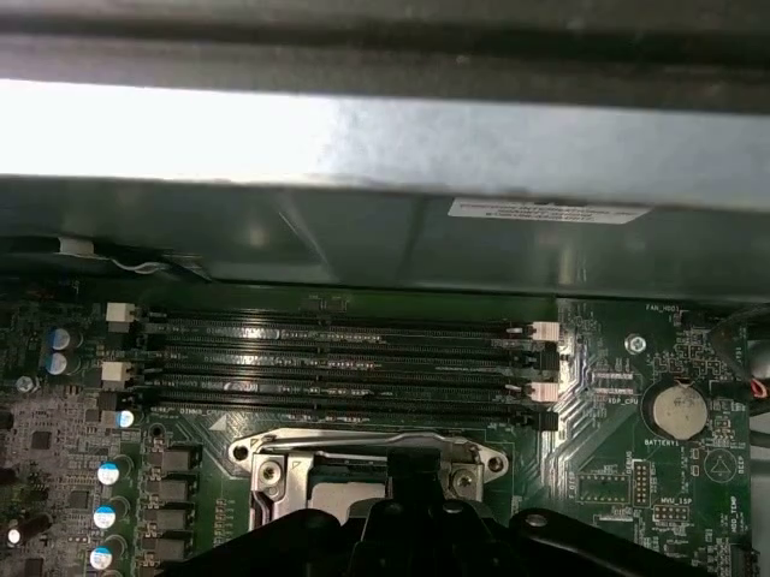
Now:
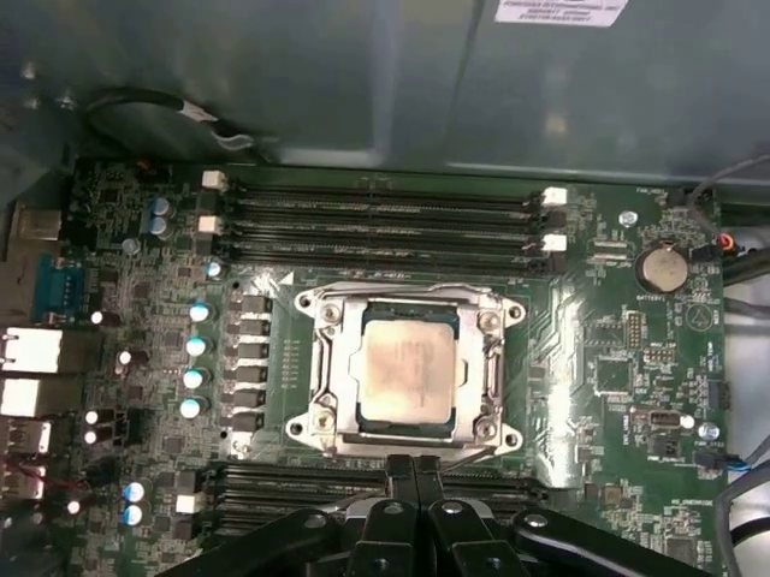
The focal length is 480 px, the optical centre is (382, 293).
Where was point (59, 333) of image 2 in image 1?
out of view
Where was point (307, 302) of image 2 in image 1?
[243, 453]
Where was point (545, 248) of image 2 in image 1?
[533, 393]
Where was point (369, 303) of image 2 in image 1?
[317, 458]
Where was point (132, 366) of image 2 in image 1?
[29, 536]
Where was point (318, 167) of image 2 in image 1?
[256, 282]
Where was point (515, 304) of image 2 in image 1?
[496, 454]
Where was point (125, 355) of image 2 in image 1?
[15, 532]
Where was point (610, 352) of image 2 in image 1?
[612, 511]
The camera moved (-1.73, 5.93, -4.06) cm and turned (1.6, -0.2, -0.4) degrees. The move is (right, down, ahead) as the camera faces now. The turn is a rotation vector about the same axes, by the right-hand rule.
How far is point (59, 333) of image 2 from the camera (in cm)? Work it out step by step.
Match in image 1: out of view, so can't triangulate
Depth: about 18.4 cm
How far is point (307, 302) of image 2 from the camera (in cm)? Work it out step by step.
Match in image 1: (243, 453)
Lens distortion: small
Corrected for the turn = (243, 453) rotated by (-1.6, 0.2, 0.4) degrees = (242, 467)
Disparity in y = 467 - 302 = 165 px
Pixels from centre = 467 - 293 = 174 px
Depth = (focal length * move down - pixels from centre * move ahead) / disparity = (480 * 5.93 - 174 * (-4.06)) / 165 = (2846.4 - (-706.44)) / 165 = 3552.84 / 165 = 21.5 cm
